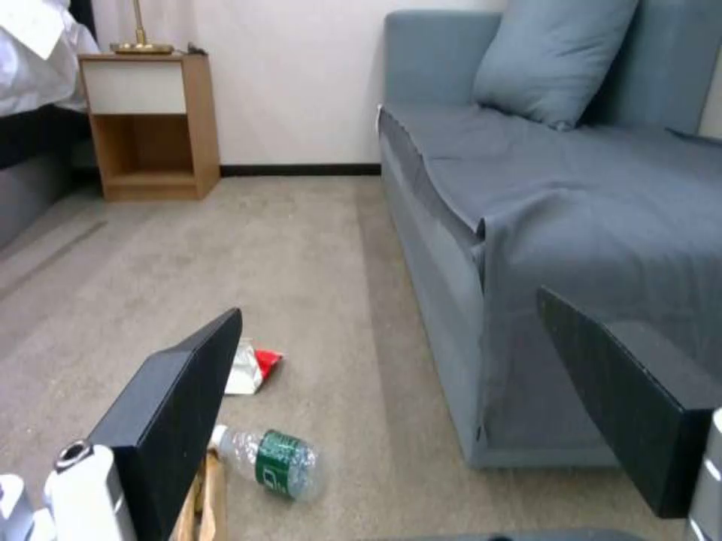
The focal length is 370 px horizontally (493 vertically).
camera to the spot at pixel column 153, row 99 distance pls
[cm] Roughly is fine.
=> 145 cm.
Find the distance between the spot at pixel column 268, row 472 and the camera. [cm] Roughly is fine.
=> 51 cm.
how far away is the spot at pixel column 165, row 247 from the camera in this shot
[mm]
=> 1216 mm.
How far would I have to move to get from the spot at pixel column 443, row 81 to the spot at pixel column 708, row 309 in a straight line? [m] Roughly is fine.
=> 1.38 m.
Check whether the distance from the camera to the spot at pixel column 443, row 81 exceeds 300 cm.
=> No.
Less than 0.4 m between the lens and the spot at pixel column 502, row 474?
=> No.
